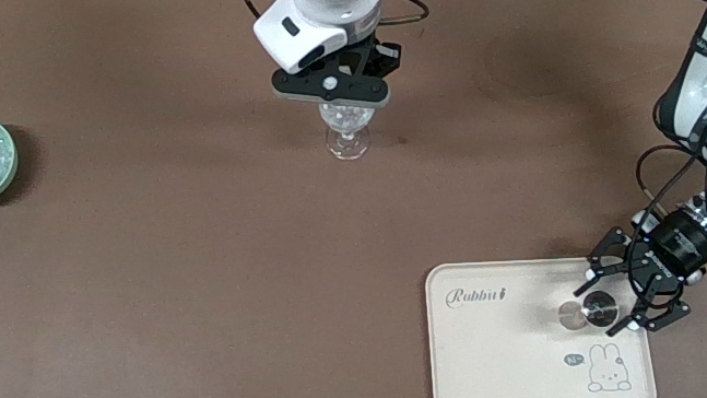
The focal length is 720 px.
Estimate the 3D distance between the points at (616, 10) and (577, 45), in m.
0.100
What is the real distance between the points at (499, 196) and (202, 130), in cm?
47.4
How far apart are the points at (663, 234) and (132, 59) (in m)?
0.841
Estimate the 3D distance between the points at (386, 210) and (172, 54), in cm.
43.7
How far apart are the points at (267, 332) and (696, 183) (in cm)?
68.3
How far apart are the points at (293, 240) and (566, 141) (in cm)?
45.0
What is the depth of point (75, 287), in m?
1.063
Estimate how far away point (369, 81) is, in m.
0.720
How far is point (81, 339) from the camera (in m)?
1.035
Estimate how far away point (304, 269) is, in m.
1.066
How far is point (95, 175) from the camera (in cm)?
112.2
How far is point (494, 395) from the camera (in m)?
0.993
